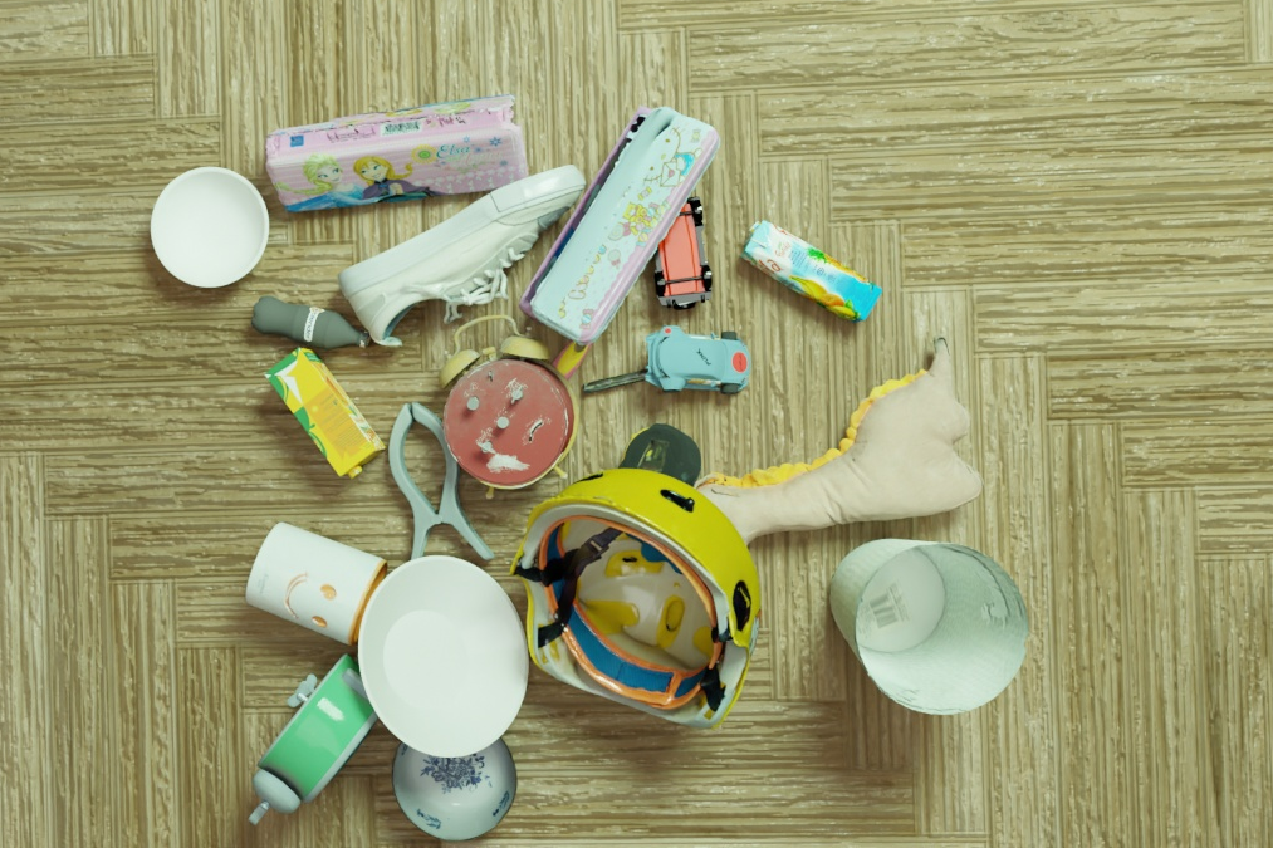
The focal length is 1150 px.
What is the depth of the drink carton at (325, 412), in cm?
105.8
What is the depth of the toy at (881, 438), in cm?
103.2
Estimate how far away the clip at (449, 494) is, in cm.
106.6
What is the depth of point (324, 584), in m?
1.006
